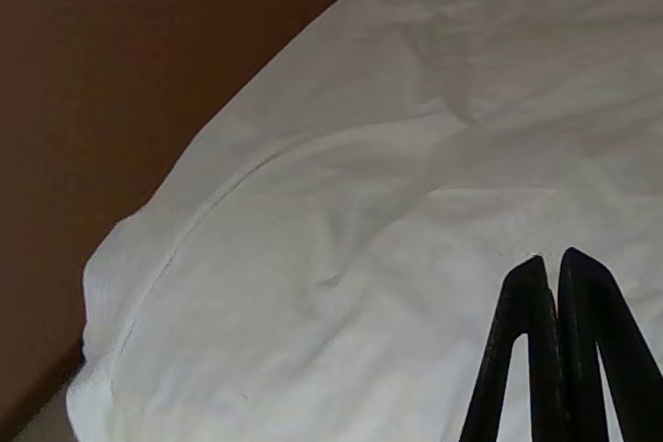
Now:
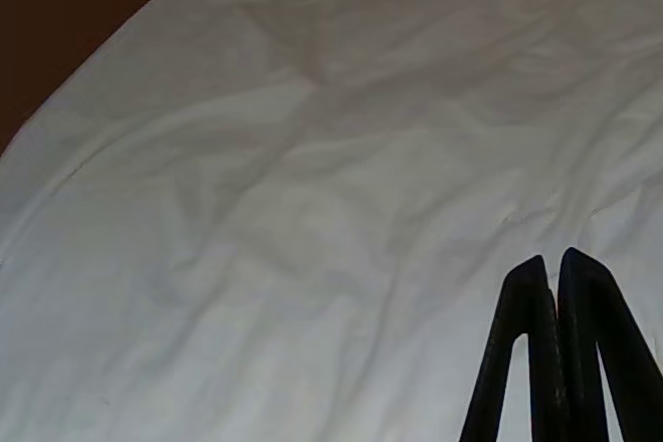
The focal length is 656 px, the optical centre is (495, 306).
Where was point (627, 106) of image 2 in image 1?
out of view
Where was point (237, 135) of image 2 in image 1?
[385, 164]
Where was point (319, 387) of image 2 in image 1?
[432, 420]
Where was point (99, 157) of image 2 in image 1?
[263, 168]
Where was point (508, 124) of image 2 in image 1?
[641, 193]
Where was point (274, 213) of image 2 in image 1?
[412, 249]
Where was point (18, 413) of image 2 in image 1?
[170, 390]
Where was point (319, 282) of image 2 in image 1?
[445, 323]
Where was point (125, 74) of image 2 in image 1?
[291, 88]
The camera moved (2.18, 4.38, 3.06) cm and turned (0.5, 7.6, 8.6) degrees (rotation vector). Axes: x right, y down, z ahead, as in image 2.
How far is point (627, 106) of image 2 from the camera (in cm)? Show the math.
Match in image 1: out of view, so can't triangulate
Estimated depth ~ 50.9 cm
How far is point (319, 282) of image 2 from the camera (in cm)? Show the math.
Match in image 1: (445, 323)
Lens distortion: small
Without the rotation = (445, 323) rotated by (-0.5, -7.6, -8.6) degrees = (360, 343)
Parallax in y = 343 - 282 = 61 px
Pixels from centre = 343 - 306 = 37 px
Depth = (focal length * move down - pixels from centre * move ahead) / parallax = (656 * 4.38 - 37 * 3.06) / 61 = (2873.28 - 113.22) / 61 = 2760.06 / 61 = 45.2 cm
